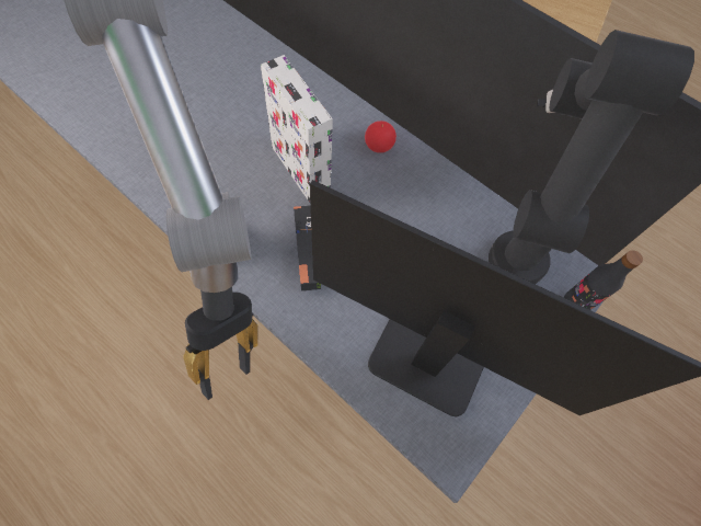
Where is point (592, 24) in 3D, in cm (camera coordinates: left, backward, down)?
(-103.0, -217.9, -101.6)

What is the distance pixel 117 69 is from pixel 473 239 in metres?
0.88

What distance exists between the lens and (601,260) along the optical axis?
5.368ft

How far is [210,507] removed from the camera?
5.670 ft

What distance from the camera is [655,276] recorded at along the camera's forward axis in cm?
219.8

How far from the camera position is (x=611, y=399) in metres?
0.80

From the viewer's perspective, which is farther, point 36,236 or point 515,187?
point 36,236

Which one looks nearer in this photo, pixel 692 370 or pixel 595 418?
pixel 692 370

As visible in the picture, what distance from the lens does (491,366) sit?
925 mm

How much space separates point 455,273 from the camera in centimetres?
70.7

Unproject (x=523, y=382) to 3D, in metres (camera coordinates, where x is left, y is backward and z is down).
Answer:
(-0.310, -0.916, 0.216)

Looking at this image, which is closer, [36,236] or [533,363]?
[533,363]

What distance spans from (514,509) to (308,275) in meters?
1.27

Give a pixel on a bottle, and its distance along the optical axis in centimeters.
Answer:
[604, 281], 100.1 centimeters

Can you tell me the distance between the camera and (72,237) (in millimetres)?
2137

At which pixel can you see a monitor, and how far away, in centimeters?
(481, 306), 75.0 centimeters

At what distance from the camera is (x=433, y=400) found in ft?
3.37

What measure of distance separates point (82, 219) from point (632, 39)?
213.7cm

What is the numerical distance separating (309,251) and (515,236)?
0.43 meters

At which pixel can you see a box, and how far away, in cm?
(297, 125), 101.8 cm
